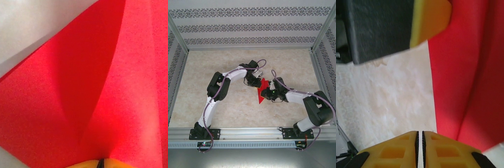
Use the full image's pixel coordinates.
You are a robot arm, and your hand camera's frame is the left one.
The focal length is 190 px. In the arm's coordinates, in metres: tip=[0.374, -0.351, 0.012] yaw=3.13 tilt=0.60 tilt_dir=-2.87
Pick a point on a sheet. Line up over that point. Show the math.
Sheet: at (140, 90)
Going straight down, the gripper lands at: (98, 167)
Offset right in the image ~ 0.020 m
Offset up in the image ~ 0.036 m
Image right, in the arm's axes = (cos(yaw), sin(yaw)) = (cos(3.13), sin(3.13)) = (-1.000, 0.012)
Image up, in the arm's axes = (-sin(yaw), cos(yaw)) = (-0.012, -1.000)
Move = offset right * image right + offset up * image up = 0.020 * (-1.000, 0.012) + 0.036 * (-0.012, -1.000) = (-0.020, -0.036) m
New position = tip + move = (0.374, -0.351) + (-0.020, -0.036) = (0.354, -0.387) m
Distance to move = sqrt((-0.020)**2 + (-0.036)**2) = 0.041 m
Lined up already (within 0.02 m)? 0.041 >= 0.02, so no
